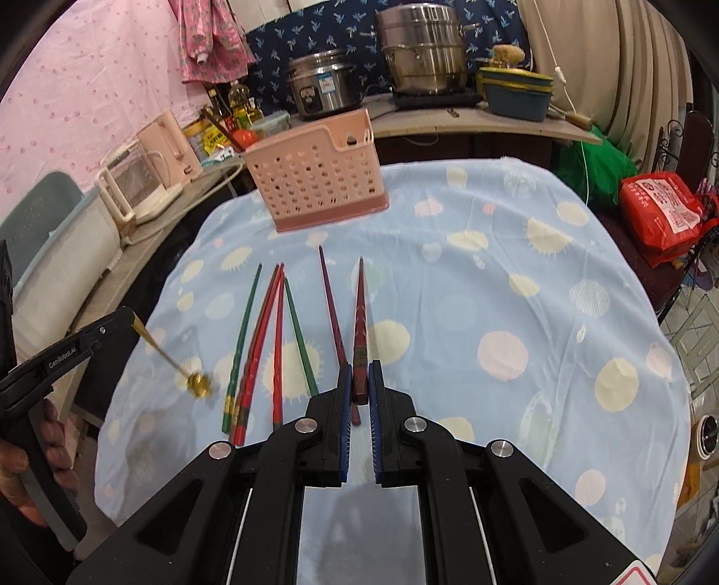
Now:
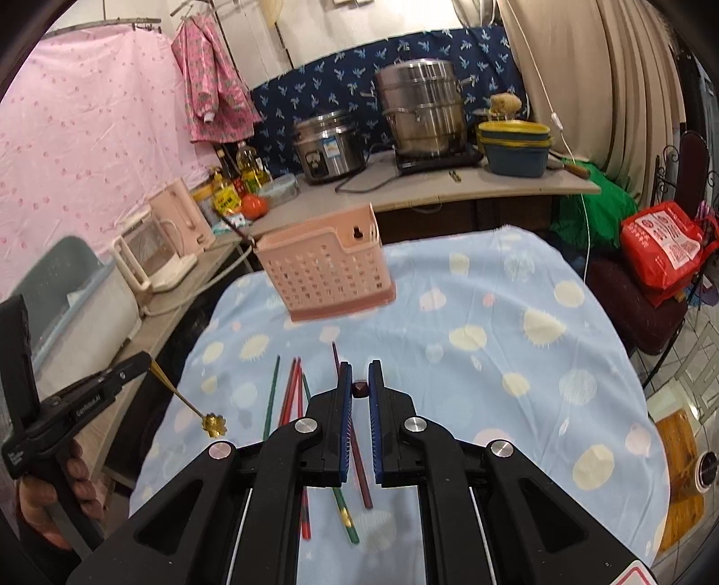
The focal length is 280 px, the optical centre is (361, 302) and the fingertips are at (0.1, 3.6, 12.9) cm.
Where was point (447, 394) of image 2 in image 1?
[448, 292]
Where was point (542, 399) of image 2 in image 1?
[554, 303]
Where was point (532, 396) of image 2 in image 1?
[543, 298]
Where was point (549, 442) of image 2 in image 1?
[566, 349]
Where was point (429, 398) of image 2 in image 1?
[427, 295]
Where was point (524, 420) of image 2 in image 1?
[536, 323]
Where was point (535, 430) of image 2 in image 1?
[550, 335]
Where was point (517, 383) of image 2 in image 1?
[526, 284]
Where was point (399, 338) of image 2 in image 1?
[392, 238]
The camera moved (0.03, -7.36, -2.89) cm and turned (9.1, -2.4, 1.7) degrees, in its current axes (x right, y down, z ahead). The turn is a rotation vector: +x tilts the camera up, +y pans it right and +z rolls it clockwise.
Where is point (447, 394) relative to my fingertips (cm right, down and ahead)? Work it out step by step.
In image 1: (448, 292)
Lens distortion: too large to triangulate
Depth ~ 29.5 cm
Right of the camera ~ 9.8 cm
Down from the camera ~ 10.4 cm
Offset = (right, down, depth) - fingertips = (9.8, 10.4, 29.5) - (0.1, 3.6, 12.9) = (9.7, 6.8, 16.6) cm
Between the fingers? no
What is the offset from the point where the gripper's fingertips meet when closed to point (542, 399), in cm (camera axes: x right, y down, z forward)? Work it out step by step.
In image 1: (554, 303)
Lens distortion: too large to triangulate
Depth ~ 23.6 cm
Right of the camera ~ 19.1 cm
Down from the camera ~ 10.2 cm
Offset = (right, down, depth) - fingertips = (19.1, 10.2, 23.6) - (0.1, 3.6, 12.9) = (19.0, 6.6, 10.7) cm
Between the fingers? no
